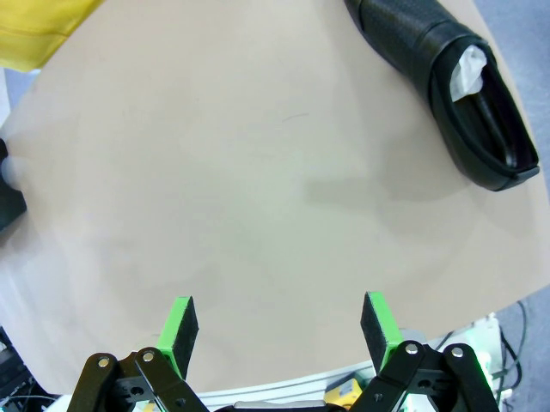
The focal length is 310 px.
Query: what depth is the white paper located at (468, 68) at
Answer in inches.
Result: 7.5 inches
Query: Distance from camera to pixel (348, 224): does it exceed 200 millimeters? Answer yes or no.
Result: yes
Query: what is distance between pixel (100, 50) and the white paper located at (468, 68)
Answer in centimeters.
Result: 43.1 centimeters
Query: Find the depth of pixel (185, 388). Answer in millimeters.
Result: 76 millimeters
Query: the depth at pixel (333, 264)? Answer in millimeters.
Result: 335 millimeters
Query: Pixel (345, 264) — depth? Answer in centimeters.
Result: 33.2 centimeters
